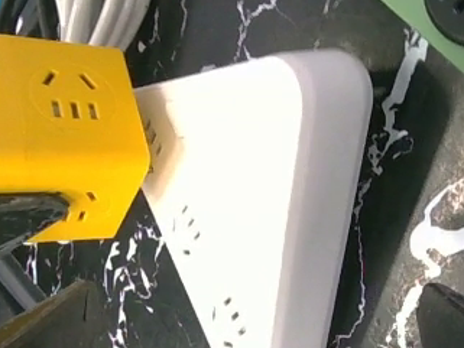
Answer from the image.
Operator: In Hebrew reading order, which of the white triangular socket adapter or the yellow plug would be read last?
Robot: The yellow plug.
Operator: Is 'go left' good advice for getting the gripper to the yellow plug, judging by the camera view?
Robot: Yes.
